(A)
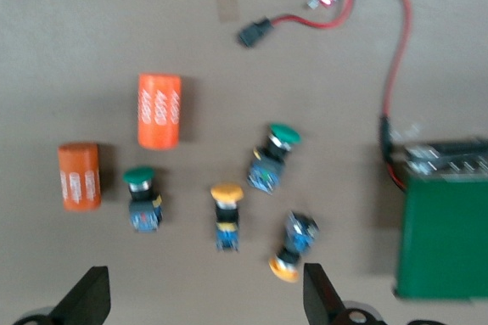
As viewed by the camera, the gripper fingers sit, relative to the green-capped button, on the right.
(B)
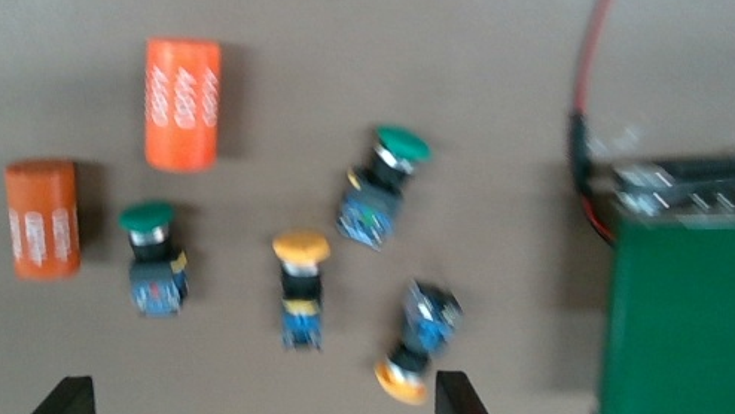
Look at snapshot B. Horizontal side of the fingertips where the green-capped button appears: left
